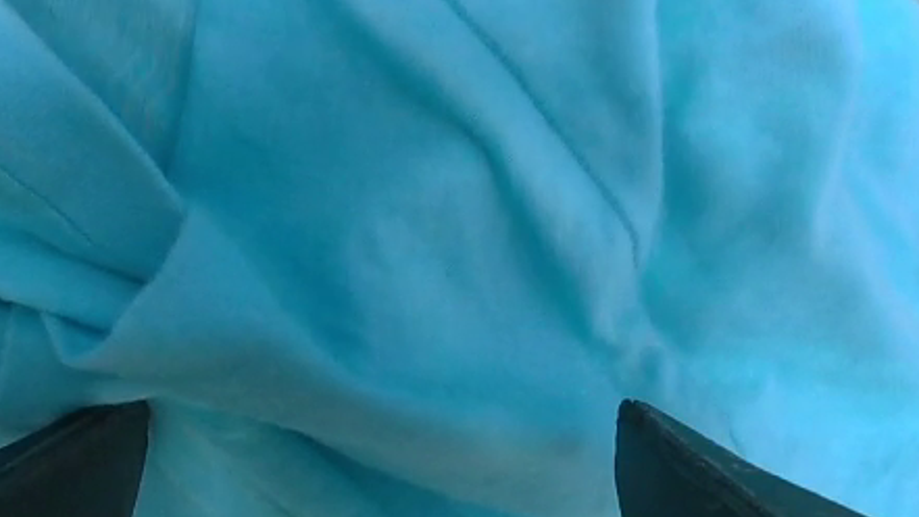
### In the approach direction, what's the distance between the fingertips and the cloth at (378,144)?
Around 1.3 inches

